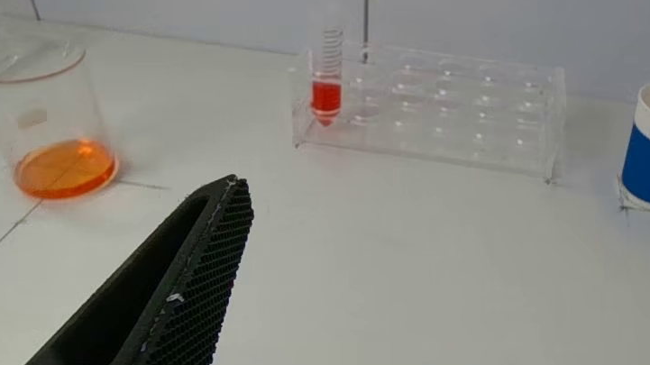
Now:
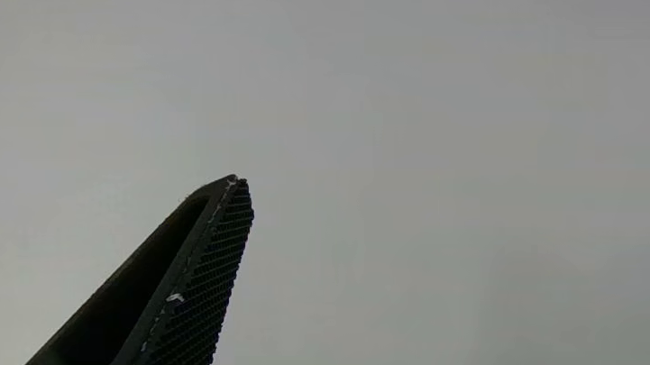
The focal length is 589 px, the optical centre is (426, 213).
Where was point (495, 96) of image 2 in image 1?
out of view
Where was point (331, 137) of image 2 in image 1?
out of view
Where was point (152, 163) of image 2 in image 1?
out of view
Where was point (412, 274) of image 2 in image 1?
out of view
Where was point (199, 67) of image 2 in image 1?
[267, 350]
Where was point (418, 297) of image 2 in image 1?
out of view
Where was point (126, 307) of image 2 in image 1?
on the gripper
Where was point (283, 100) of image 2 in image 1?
out of view
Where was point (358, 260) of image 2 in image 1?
out of view
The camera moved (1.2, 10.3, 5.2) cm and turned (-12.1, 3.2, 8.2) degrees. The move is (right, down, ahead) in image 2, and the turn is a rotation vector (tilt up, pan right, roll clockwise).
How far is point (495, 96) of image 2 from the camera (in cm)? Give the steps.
Same point in image 1: out of view, so can't triangulate
Depth by eye ≈ 31.1 cm
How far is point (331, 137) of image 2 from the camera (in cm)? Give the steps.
Same point in image 1: out of view, so can't triangulate
Depth by eye ≈ 28.9 cm
